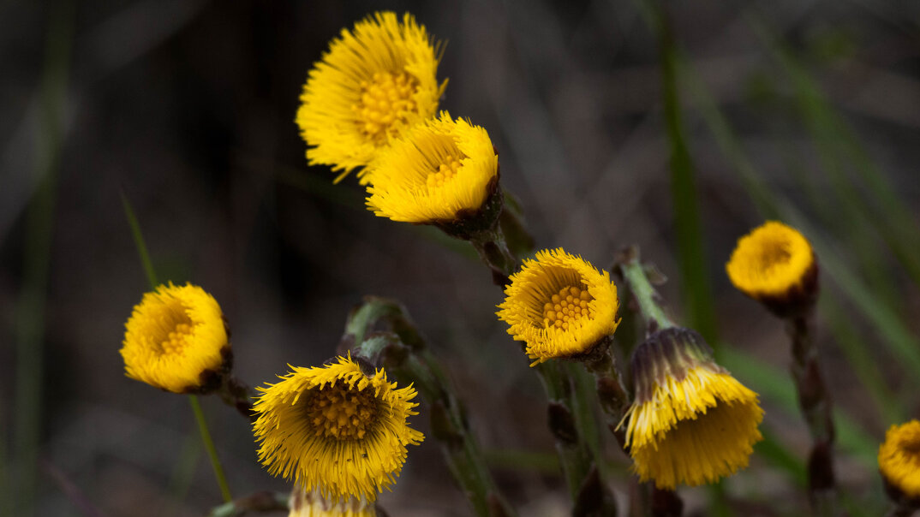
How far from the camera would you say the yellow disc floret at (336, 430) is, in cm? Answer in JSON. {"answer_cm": 13.1}
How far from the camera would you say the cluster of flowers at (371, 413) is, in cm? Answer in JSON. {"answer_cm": 13.2}
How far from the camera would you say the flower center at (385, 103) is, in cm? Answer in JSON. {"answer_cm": 15.0}
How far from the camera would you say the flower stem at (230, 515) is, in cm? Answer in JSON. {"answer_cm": 15.1}
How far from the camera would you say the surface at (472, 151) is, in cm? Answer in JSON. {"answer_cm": 12.9}
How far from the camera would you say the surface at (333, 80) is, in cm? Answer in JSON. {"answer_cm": 15.3}
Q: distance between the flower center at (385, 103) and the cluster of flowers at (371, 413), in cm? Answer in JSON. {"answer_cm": 4.7}
